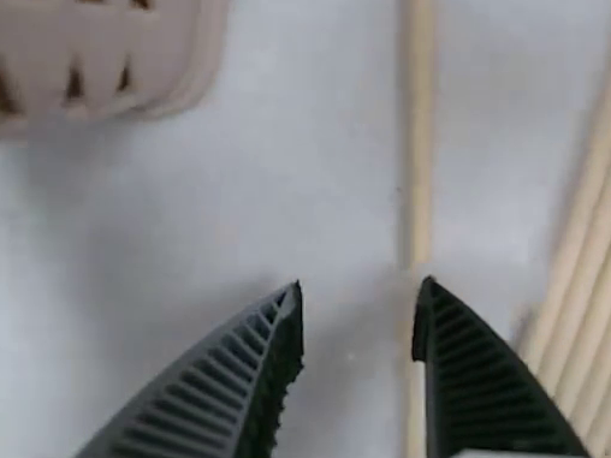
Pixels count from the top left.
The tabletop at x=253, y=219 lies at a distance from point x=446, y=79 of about 61 millimetres.
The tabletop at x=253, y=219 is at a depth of 146 millimetres.
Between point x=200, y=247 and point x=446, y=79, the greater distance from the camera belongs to point x=200, y=247.
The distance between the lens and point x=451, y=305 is 115 millimetres.
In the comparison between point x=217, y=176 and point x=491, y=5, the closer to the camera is point x=491, y=5.
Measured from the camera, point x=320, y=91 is 132 millimetres away.
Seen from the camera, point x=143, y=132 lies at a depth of 145 millimetres.
